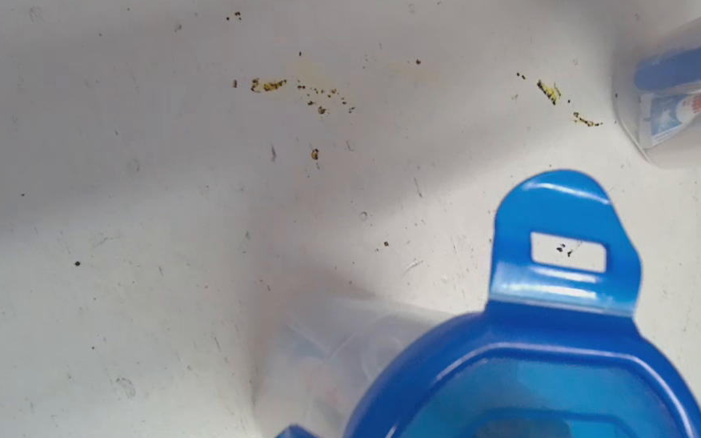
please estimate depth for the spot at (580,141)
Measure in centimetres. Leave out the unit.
29
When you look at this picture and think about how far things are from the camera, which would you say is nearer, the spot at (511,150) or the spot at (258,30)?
spot at (258,30)
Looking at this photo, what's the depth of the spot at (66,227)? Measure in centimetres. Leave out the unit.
21
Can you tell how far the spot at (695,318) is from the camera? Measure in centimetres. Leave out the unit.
31
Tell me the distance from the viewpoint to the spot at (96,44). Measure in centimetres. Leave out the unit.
21
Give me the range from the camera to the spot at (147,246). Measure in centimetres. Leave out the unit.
22
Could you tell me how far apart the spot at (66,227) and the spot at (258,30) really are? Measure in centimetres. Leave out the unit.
11
